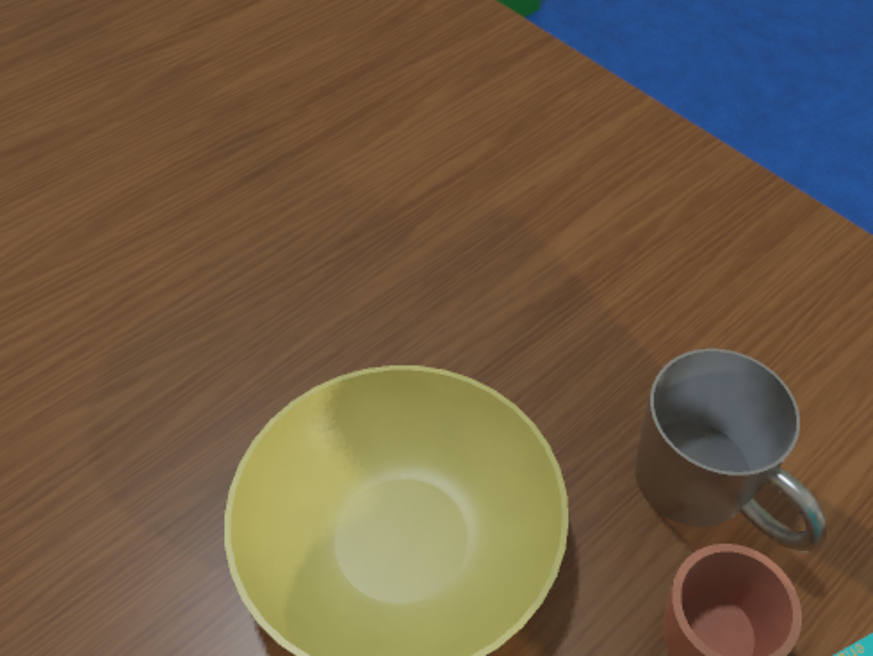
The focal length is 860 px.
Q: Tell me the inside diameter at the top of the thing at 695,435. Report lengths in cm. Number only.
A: 6.9
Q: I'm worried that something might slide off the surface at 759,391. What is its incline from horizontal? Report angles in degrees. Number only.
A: 88
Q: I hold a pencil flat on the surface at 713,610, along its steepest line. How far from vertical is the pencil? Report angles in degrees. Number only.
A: 90
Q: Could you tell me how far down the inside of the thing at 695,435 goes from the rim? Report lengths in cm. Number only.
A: 6.3
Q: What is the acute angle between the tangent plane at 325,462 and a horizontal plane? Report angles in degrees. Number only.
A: 39
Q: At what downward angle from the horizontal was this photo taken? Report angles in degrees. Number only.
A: 53
